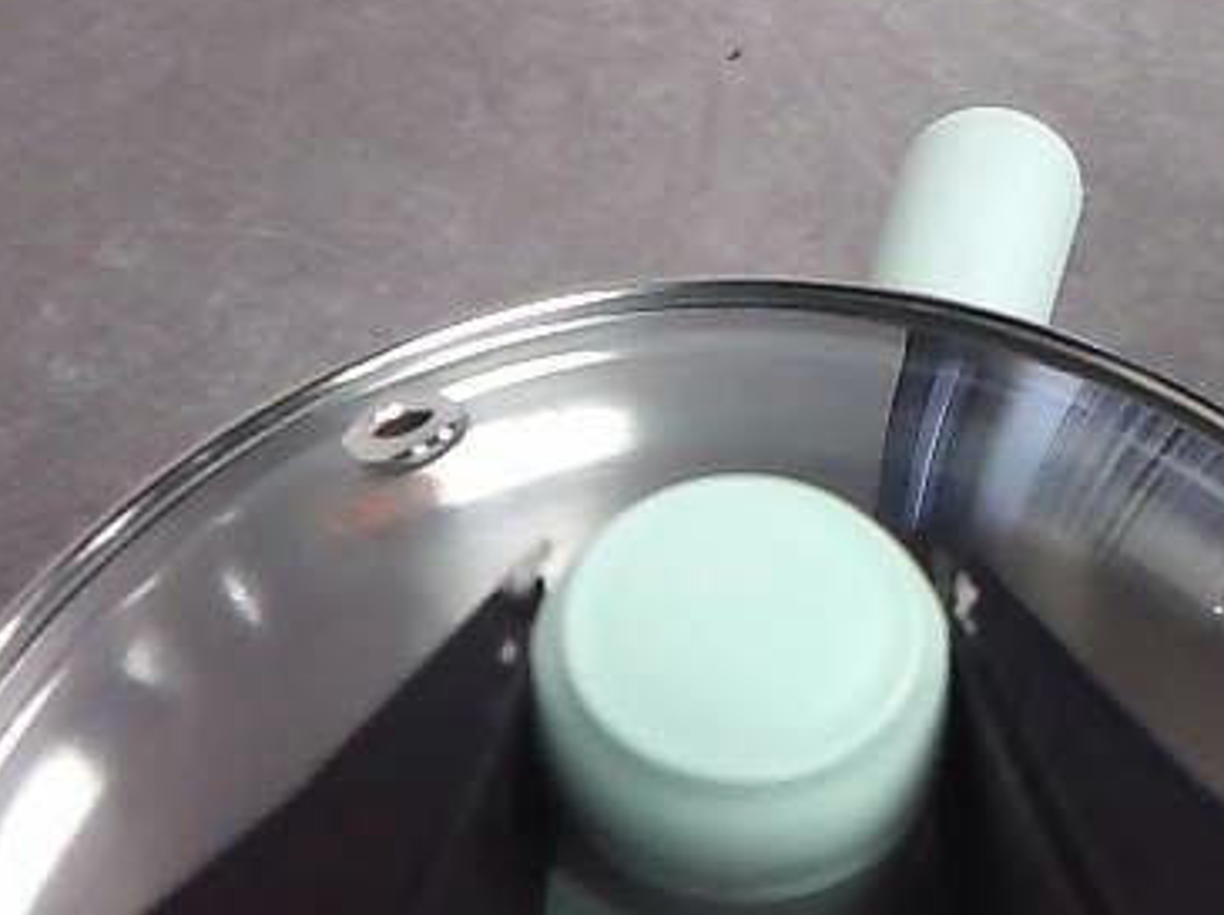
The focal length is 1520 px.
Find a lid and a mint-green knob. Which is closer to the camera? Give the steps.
Lid: pixel (223, 631), depth ~ 16.6 cm
Mint-green knob: pixel (742, 645), depth ~ 10.9 cm
Comparison: 10.9 < 16.6
Closer to the camera: mint-green knob
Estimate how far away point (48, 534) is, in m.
0.341
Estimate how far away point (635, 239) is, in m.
0.419
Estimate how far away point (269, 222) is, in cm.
42.1
